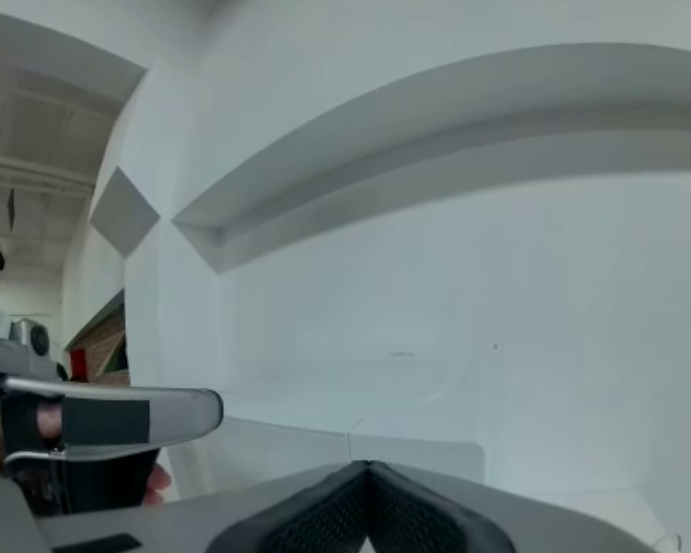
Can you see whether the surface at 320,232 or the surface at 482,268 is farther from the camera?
Looking at the surface at 320,232 and the surface at 482,268, the one further back is the surface at 320,232.
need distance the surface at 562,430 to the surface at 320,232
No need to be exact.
The 3D distance between the surface at 562,430 and the surface at 320,232 comes to 0.63 m.
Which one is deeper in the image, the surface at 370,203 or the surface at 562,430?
For the surface at 562,430 versus the surface at 370,203, the deeper object is the surface at 370,203.
